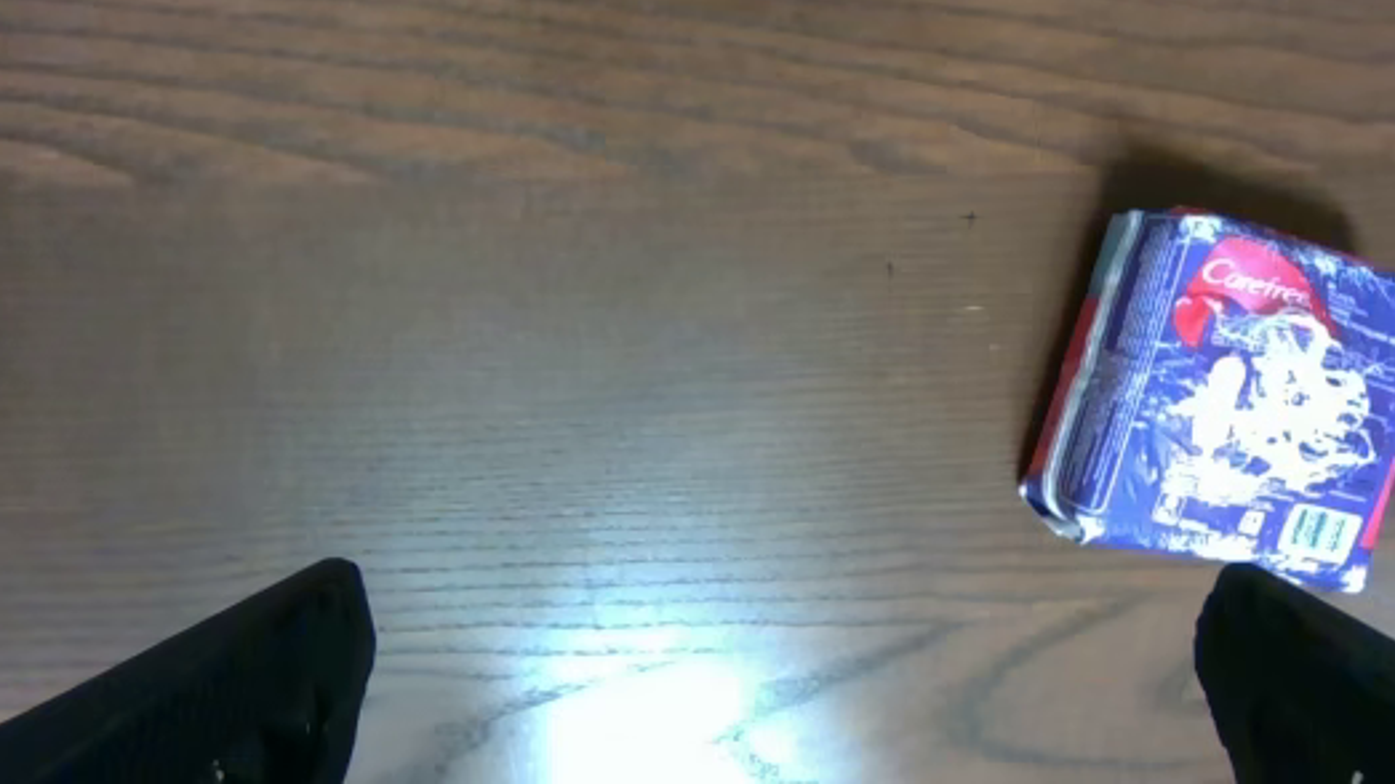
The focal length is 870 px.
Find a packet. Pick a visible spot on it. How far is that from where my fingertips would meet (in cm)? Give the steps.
Where the fingertips would meet: pixel (774, 611), depth ≈ 9.5 cm
Packet: pixel (1236, 417), depth ≈ 29.0 cm
Ahead = object depth - fingertip depth = 29.0 - 9.5 = 19.5 cm
Right of the fingertips ≈ 15.3 cm
Down from the fingertips ≈ 0.4 cm
Straight-line distance = sqrt(ahead^2 + right^2 + down^2) = sqrt(19.5^2 + 15.3^2 + 0.4^2) = 24.8 cm
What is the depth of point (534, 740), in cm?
31.6
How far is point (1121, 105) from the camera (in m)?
0.34
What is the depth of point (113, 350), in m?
0.28
